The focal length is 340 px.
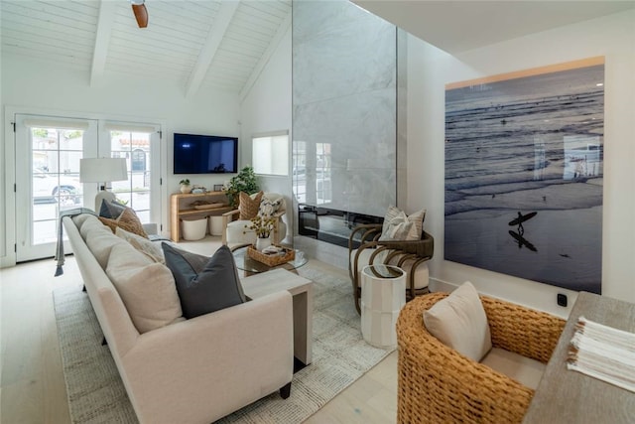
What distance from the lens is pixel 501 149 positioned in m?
2.94

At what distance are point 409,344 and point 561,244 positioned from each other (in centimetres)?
214

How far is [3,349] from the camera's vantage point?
2486 mm

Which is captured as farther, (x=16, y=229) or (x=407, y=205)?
(x=16, y=229)

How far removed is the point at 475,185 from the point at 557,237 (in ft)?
2.52

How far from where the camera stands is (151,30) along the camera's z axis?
15.4ft

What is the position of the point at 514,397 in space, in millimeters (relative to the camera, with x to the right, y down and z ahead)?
(571, 538, 981)

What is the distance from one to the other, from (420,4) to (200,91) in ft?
16.0

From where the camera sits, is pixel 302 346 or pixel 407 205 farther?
pixel 407 205

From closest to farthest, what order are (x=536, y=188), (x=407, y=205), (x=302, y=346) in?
(x=302, y=346), (x=536, y=188), (x=407, y=205)

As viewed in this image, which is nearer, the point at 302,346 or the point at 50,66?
the point at 302,346

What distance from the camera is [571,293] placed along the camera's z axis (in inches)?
107

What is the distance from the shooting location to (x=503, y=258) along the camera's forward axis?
119 inches

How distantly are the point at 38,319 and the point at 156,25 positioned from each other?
387cm

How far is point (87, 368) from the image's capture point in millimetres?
2248

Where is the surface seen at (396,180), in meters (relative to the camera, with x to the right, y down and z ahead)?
(0.85, -0.34, 3.64)

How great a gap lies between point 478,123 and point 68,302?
4.25 m

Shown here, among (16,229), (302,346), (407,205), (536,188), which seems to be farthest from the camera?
(16,229)

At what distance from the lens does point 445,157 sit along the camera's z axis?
3.32 meters

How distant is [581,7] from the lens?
2.28m

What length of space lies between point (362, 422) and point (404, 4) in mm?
2517

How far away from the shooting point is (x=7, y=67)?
14.1 feet

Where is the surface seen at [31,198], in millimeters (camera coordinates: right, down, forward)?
(-3912, -190, 4625)
